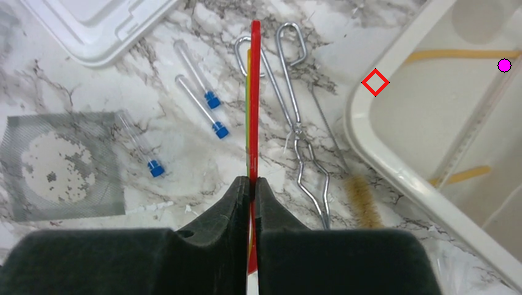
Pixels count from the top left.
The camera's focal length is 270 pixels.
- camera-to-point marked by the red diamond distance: 15 cm
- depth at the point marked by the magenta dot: 29 cm
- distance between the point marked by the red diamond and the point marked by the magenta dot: 25 cm
